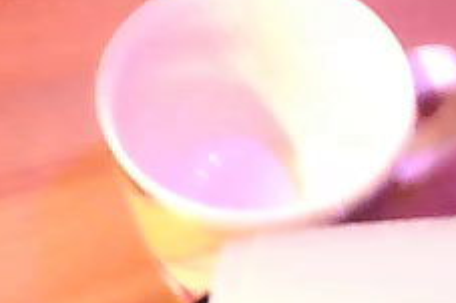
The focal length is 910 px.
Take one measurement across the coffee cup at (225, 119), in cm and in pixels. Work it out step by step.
Physical size ≈ 8.3 cm
Edge pixels: (123, 172), (393, 34)
Size in the image = √((393 - 123)² + (172 - 34)²) = 303 px
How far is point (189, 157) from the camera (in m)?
0.297
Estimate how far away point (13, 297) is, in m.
0.285
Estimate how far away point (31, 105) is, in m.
0.329
